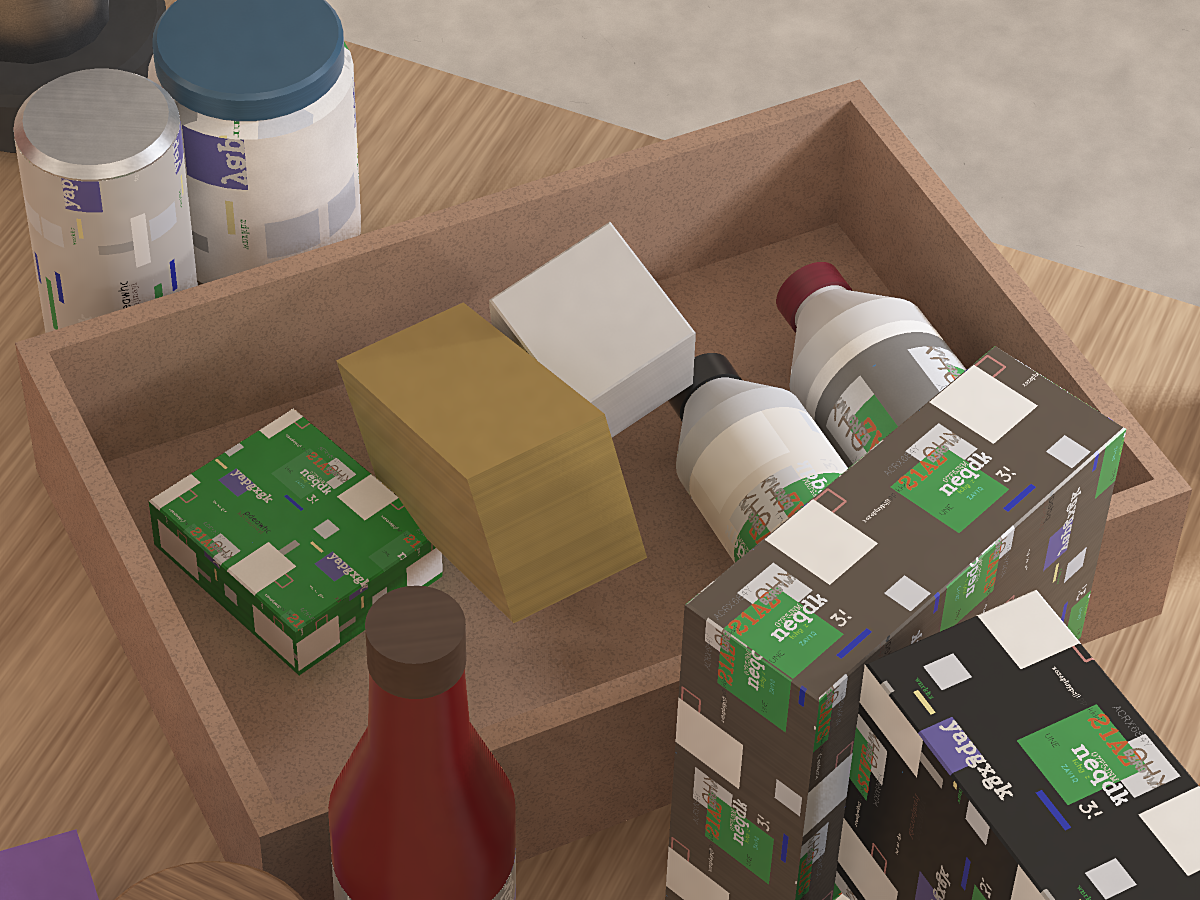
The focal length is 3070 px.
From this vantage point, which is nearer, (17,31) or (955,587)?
(955,587)

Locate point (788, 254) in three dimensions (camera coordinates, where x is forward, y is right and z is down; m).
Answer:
(1.353, 0.083, -0.086)

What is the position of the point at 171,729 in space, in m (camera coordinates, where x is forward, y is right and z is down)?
(1.152, -0.161, 0.105)

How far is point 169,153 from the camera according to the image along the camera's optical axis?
1223 mm

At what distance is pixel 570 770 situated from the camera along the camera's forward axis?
1.11 metres

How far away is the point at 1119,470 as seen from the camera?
1195 mm

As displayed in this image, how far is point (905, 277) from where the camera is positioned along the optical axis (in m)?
1.32

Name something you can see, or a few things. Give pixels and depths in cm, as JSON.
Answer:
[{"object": "can", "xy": [104, 194], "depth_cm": 121.4}, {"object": "bottle", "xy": [421, 769], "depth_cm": 94.2}]

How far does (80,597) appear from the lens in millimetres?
1217

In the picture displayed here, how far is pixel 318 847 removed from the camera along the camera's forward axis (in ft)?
3.51

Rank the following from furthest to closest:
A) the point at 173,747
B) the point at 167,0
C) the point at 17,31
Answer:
the point at 167,0
the point at 17,31
the point at 173,747

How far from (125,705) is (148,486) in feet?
0.36

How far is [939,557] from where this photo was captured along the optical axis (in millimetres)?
979

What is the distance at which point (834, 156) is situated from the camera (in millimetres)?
1335

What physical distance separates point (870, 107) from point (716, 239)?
0.09 meters

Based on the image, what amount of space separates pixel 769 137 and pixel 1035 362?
0.16 meters

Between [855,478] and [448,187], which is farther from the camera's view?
[448,187]

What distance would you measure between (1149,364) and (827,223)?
0.16 metres
